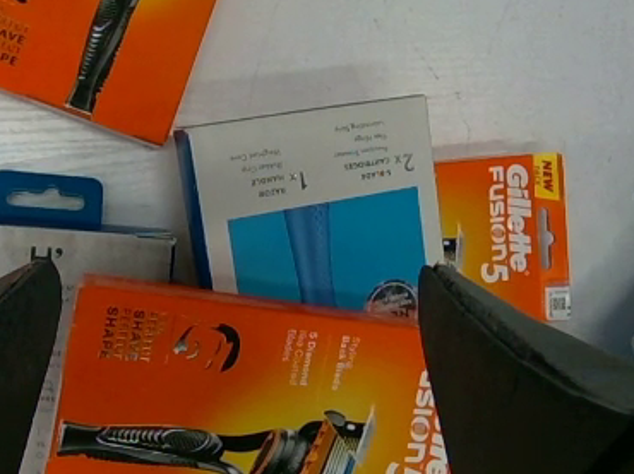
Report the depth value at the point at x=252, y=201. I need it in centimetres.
28.3 centimetres

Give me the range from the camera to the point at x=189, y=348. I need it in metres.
0.254 metres

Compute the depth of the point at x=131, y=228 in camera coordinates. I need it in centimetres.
30.7 centimetres

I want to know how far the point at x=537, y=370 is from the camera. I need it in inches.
3.6 inches

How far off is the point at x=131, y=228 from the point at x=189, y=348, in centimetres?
8.0 centimetres

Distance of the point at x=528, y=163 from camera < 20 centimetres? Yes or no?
no

